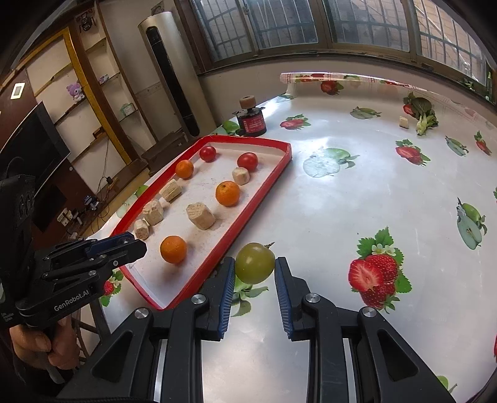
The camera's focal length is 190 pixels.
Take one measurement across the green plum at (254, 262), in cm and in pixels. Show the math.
Actual span ≈ 2.8 cm
Edge pixels: (253, 284), (256, 242)
Span in the image = sqrt((256 - 253)^2 + (284 - 242)^2) = 42 px
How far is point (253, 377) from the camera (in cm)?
12.6
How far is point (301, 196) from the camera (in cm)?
25.2
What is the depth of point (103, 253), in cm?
12.8
